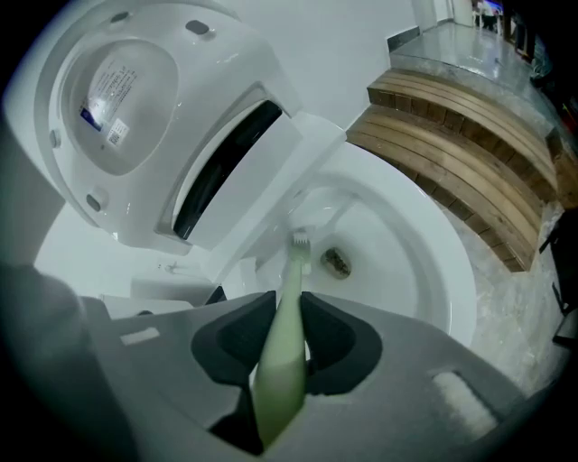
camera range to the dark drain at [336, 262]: 41 cm
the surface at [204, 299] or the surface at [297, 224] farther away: the surface at [204, 299]
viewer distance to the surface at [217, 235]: 24 cm
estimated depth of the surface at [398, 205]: 15 cm
